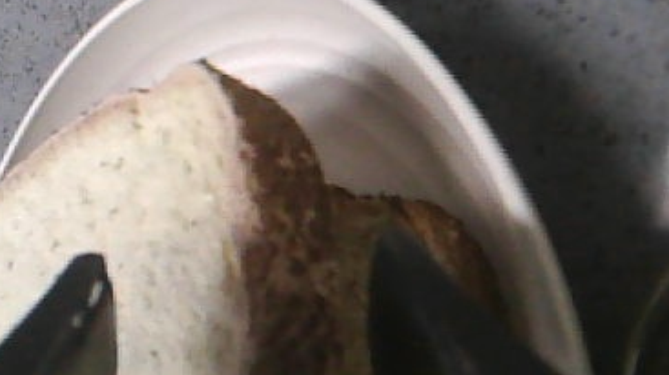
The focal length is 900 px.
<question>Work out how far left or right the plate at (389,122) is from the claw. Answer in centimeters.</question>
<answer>About 2.7 cm to the right.</answer>
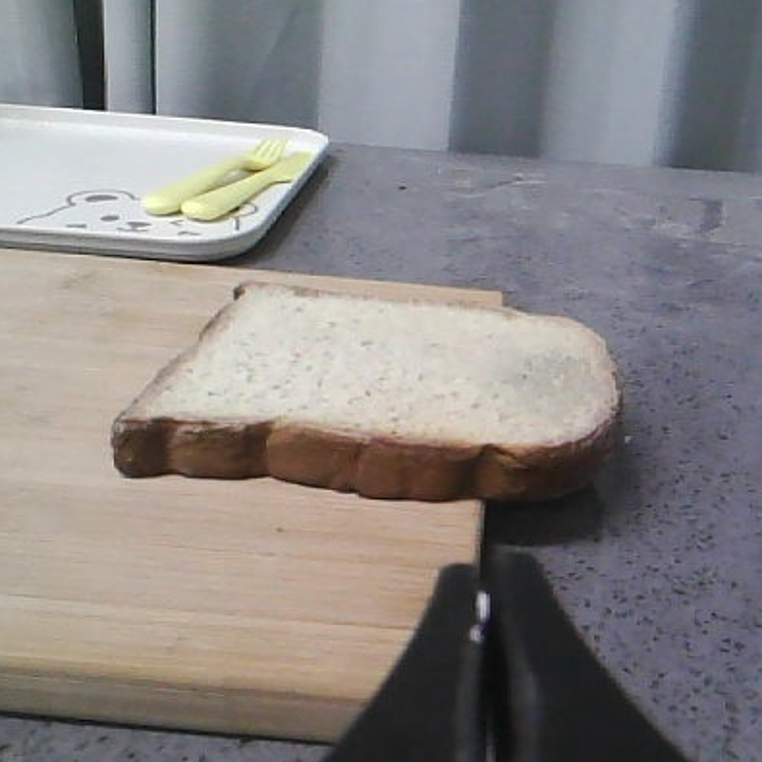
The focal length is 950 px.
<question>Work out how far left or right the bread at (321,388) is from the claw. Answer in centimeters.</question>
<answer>About 5.2 cm to the left.</answer>
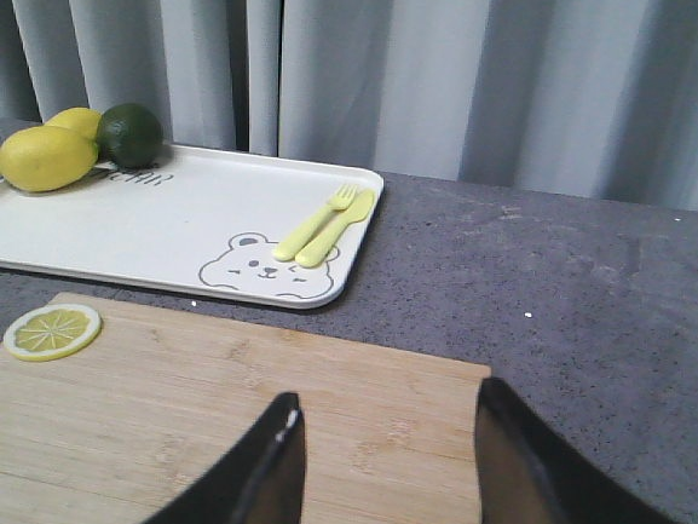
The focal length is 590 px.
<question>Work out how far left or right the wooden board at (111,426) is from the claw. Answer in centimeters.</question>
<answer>About 16.2 cm to the left.</answer>
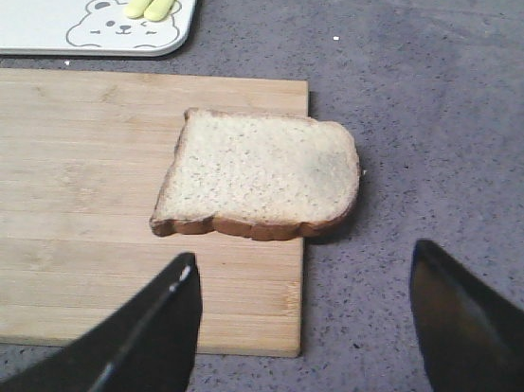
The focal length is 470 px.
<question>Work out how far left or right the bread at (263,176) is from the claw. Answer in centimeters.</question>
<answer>About 3.1 cm to the left.</answer>
